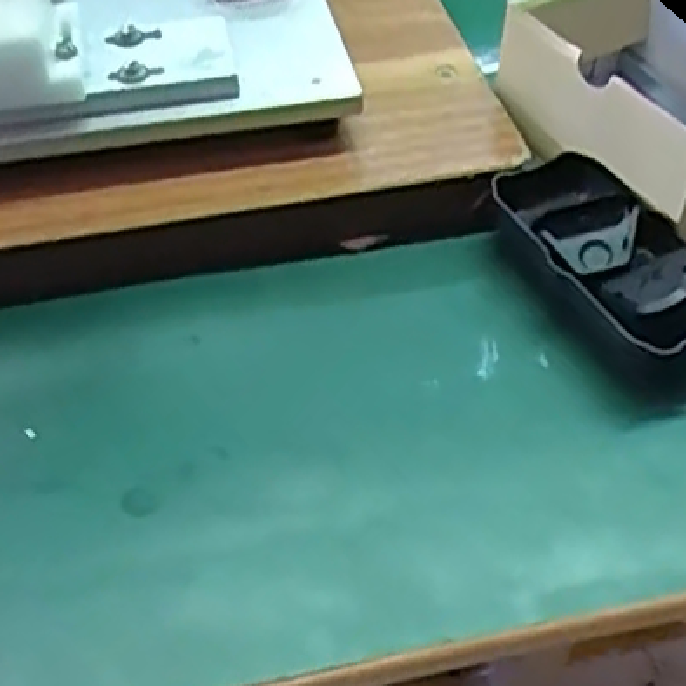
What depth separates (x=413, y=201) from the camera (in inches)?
16.88

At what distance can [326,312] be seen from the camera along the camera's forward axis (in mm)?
401

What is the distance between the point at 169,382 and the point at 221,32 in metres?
0.160

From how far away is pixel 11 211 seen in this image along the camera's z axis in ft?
1.314

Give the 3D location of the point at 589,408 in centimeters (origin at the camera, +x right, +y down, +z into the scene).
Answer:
(9.1, 2.4, 37.6)

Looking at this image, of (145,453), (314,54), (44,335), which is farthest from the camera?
(314,54)

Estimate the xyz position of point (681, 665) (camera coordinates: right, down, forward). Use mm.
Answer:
(351, 334, 1065)

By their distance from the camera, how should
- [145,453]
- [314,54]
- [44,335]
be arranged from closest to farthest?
[145,453], [44,335], [314,54]

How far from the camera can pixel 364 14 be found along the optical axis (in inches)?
19.05

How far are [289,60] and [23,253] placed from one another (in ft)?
0.454

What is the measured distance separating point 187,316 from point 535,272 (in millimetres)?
141

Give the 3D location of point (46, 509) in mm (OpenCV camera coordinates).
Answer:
(-104, 58, 358)

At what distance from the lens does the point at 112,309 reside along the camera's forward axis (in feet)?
1.327

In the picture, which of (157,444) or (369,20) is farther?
(369,20)

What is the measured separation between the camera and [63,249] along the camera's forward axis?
1.325ft

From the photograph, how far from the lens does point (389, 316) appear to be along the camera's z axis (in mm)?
400

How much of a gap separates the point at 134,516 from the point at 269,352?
7.9 centimetres

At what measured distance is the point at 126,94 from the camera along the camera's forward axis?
0.404m

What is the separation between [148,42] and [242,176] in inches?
3.04

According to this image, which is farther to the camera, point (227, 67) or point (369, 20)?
point (369, 20)

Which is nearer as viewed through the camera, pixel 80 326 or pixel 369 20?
pixel 80 326

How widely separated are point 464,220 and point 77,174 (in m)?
0.161

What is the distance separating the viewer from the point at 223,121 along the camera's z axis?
416 millimetres
